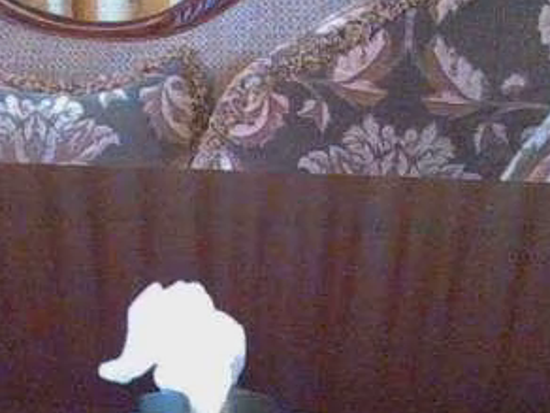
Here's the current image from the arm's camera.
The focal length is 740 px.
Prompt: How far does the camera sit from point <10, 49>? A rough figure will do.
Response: 5 feet, roughly.

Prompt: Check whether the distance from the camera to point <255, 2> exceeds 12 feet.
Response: No.

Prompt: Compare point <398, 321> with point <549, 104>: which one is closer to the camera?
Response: Should be point <398, 321>.

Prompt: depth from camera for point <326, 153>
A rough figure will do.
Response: 4 feet.

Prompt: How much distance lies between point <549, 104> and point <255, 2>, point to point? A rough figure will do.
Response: The distance is about 2 feet.

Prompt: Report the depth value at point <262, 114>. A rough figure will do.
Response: 4 feet or so.

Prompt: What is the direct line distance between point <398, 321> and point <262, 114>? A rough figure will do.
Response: It's about 3 feet.

